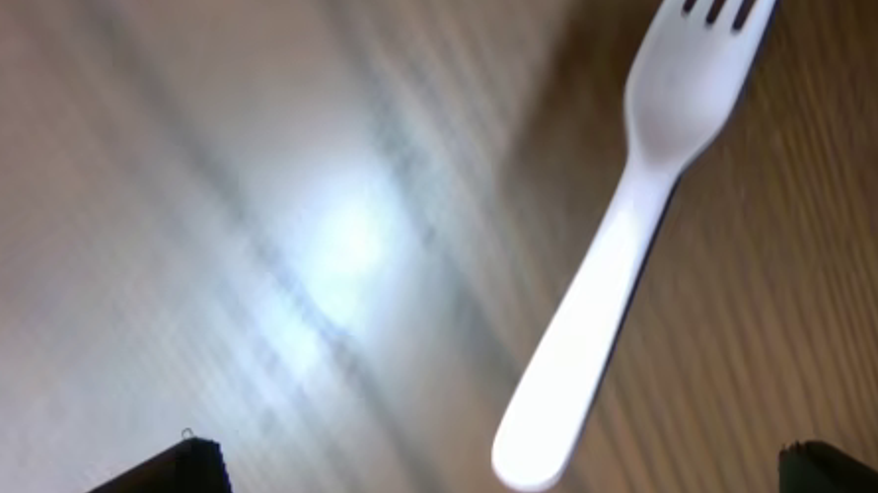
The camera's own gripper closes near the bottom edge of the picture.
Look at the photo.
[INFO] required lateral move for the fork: right
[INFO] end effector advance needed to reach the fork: 84 mm
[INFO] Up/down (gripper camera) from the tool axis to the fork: up
